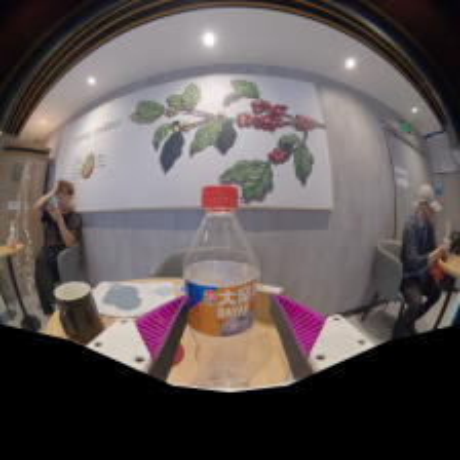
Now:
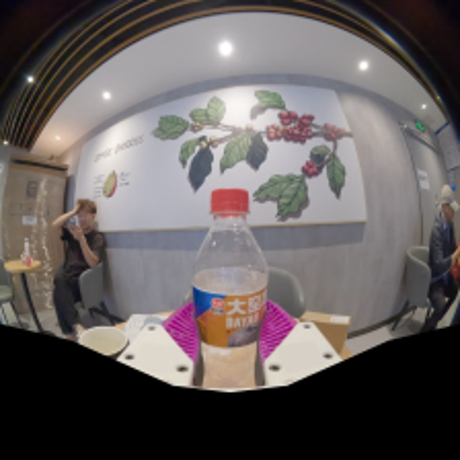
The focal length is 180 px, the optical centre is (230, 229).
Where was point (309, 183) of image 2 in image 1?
[274, 169]
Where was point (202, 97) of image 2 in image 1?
[180, 84]
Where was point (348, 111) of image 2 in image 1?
[324, 104]
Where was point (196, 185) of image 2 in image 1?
[166, 168]
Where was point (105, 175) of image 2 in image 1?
[84, 157]
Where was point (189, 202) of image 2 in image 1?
[160, 183]
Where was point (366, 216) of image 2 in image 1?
[332, 205]
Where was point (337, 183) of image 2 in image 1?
[304, 171]
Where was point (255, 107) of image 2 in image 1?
[230, 95]
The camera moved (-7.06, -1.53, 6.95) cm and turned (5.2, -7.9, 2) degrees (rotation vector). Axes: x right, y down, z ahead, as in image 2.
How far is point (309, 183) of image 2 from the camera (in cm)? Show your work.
In image 1: (274, 169)
Lens distortion: too large to triangulate
Depth ≈ 112.0 cm
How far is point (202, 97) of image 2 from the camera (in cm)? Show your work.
In image 1: (180, 84)
Lens distortion: too large to triangulate
Depth ≈ 123.1 cm
